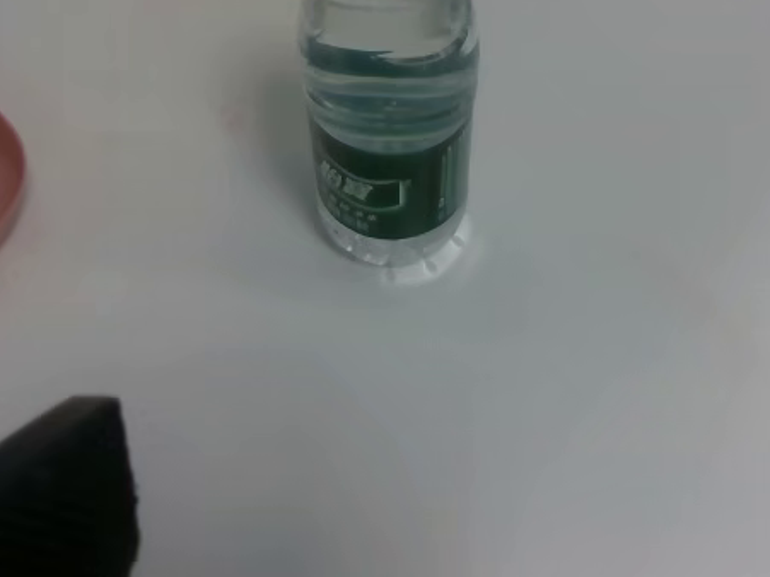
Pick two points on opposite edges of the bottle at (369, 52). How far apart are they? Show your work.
Physical size ~ 5.7 cm
Edges: (301, 52), (477, 52)
Apparent size = 477 - 301 = 176 px
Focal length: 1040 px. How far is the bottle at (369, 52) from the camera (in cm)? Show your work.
Distance = focal length * physical size / apparent size = 1040 * 5.7 / 176 = 33.7 cm
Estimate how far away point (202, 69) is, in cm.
46.7
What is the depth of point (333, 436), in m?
0.378
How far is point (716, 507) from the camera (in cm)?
38.0
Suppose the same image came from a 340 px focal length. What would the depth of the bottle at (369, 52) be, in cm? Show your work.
Distance = focal length * physical size / apparent size = 340 * 5.7 / 176 = 11.0 cm
